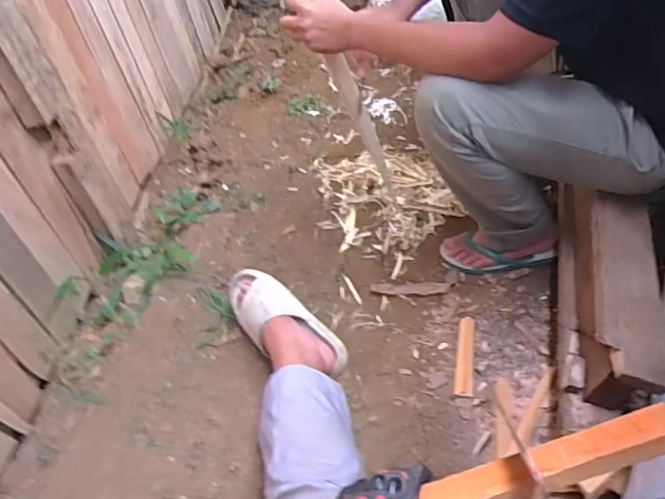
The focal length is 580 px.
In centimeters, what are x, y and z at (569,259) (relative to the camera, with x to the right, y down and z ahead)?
(48.5, 2.0, 112.2)

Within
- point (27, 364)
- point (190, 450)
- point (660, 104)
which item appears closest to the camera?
point (660, 104)

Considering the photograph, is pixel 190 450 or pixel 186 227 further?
pixel 186 227

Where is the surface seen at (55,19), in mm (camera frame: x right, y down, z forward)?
(-587, -495, 1365)

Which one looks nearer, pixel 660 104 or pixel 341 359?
pixel 660 104

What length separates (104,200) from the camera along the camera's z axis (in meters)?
1.433

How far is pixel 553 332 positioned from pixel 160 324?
33.24 inches

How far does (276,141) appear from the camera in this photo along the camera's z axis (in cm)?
172.1

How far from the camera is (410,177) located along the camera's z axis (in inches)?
56.18

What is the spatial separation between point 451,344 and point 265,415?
0.401 m

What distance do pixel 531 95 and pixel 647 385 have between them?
0.491 metres

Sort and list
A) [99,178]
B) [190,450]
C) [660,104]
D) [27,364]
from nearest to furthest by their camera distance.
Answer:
1. [660,104]
2. [190,450]
3. [27,364]
4. [99,178]

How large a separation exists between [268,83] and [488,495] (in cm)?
165.1

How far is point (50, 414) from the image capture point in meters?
1.213

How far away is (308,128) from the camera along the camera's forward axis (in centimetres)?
173.0

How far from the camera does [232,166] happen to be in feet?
5.444

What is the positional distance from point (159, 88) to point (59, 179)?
0.600m

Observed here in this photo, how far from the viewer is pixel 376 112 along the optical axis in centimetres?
160.5

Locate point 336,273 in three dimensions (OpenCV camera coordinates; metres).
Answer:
(0.014, 0.057, 1.323)

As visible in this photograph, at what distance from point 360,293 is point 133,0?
1.088 metres

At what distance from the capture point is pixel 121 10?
1.661 metres

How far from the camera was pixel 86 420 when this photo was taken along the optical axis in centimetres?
117.4

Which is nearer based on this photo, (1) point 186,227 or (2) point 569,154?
(2) point 569,154
